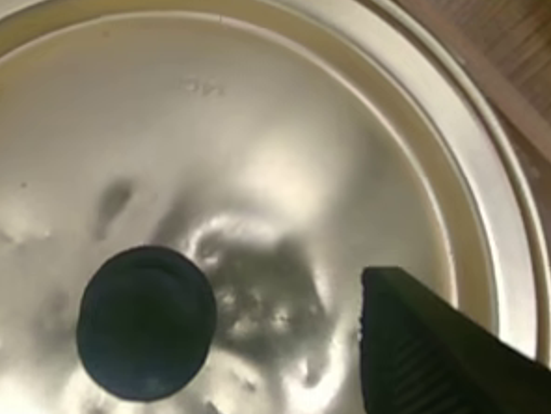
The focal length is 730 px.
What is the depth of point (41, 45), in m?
0.165
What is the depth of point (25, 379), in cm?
15.3
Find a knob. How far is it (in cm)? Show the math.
Pixel: (147, 321)
Edge pixels: (147, 247), (147, 401)
Size in pixels = 401 - 247 = 154 px
Actual size ≈ 3.0 cm
Distance = focal length · actual size / size in pixels = 730 · 3.0 / 154 = 14.2 cm
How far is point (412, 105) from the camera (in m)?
0.163
